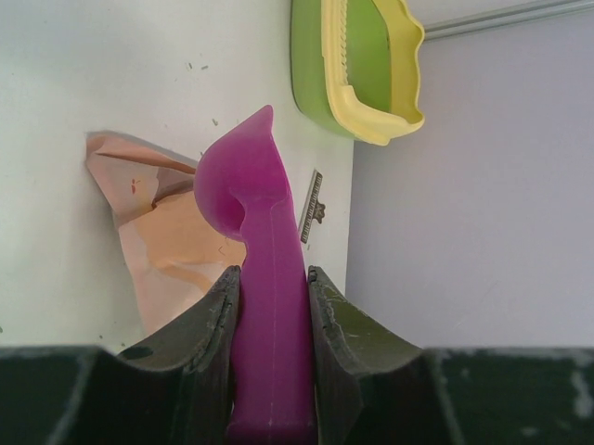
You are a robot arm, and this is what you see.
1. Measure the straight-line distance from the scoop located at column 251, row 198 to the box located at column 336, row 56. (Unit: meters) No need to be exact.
0.50 m
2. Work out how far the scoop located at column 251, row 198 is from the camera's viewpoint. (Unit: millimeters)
That's 175 mm.
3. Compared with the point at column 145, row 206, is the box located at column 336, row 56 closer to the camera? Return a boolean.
False
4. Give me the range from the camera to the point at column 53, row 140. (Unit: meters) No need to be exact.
The camera is 0.30 m from the point at column 53, row 140.
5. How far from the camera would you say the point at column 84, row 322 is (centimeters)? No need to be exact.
Roughly 33 cm from the viewpoint.
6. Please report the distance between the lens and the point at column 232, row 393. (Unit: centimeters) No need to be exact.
I'd say 10 cm.
